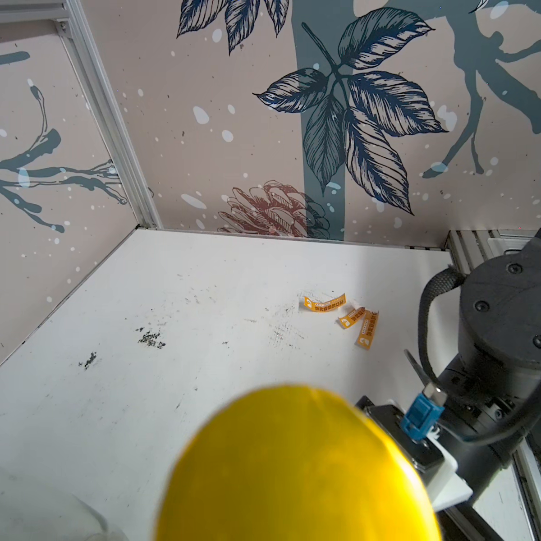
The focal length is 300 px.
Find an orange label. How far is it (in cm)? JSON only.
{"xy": [320, 307], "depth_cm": 50.6}
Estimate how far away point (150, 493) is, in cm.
33.2
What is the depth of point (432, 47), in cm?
44.7
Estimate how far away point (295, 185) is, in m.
0.647
